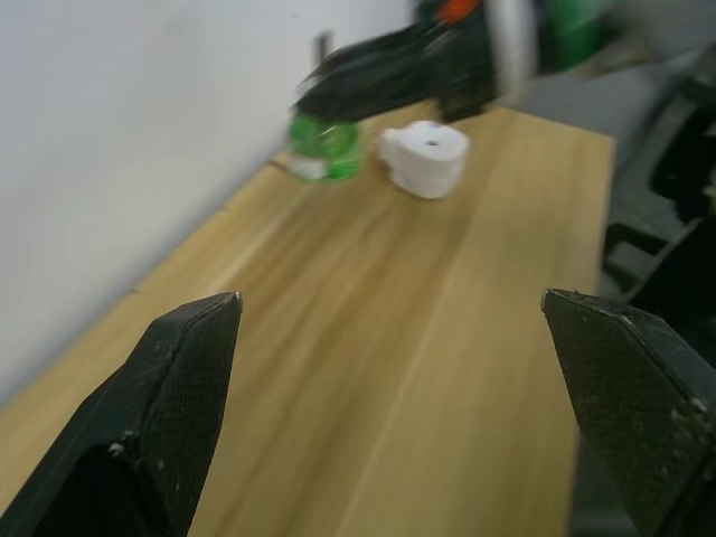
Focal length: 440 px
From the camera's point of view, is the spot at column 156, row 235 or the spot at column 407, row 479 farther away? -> the spot at column 156, row 235
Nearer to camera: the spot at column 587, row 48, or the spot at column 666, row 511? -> the spot at column 666, row 511
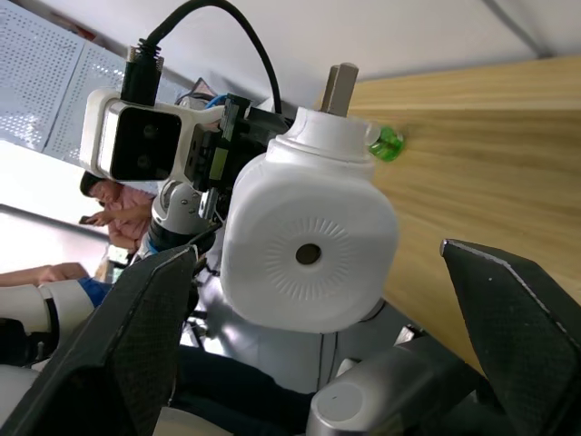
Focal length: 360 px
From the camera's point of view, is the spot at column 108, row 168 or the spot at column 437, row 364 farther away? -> the spot at column 437, row 364
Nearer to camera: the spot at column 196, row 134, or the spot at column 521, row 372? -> the spot at column 521, row 372
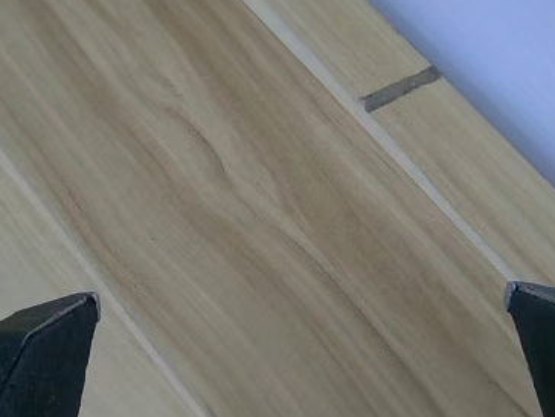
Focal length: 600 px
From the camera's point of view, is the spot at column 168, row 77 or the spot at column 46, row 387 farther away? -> the spot at column 168, row 77
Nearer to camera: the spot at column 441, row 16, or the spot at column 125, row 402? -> the spot at column 125, row 402
